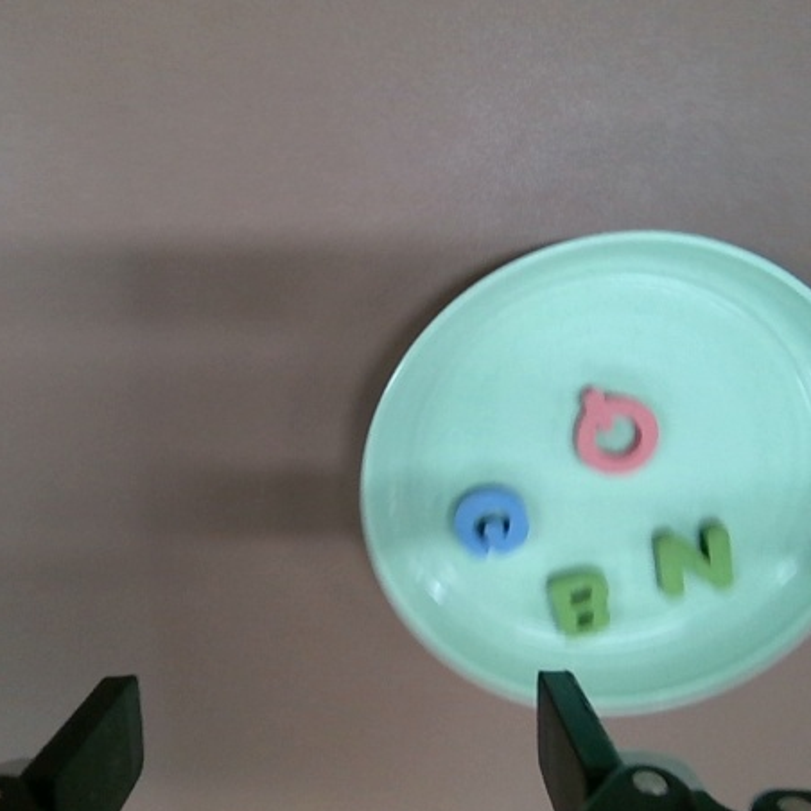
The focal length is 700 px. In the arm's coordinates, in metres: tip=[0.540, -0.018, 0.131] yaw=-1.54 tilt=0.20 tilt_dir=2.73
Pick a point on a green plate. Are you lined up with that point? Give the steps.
Green plate: pixel (657, 551)
Where the gripper would land: (378, 501)
Error right in the picture ≈ 0.115 m
Error up in the picture ≈ -0.029 m
Picture right, in the arm's axes = (cos(yaw), sin(yaw)) = (cos(-1.54), sin(-1.54)) = (0.031, -1.000)
Picture up, in the arm's axes = (-sin(yaw), cos(yaw)) = (1.000, 0.031)
Move = error right * picture right + error up * picture up = 0.115 * (0.031, -1.000) + (-0.029) * (1.000, 0.031) = (-0.025, -0.116) m
Goal = tip + move = (0.540, -0.018) + (-0.025, -0.116) = (0.515, -0.134) m
Distance to move = sqrt((-0.025)^2 + (-0.116)^2) = 0.119 m
Lined up (within 0.02 m)? 0.119 >= 0.02, so no
